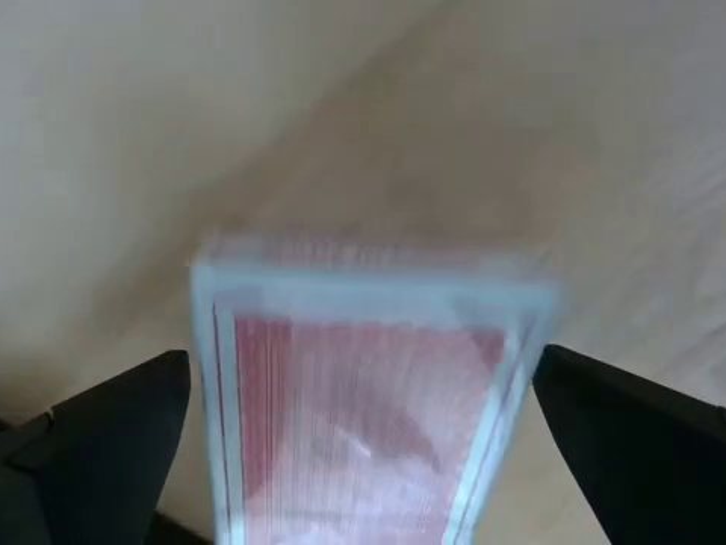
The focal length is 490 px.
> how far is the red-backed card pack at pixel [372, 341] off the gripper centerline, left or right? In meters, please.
0.002 meters to the right
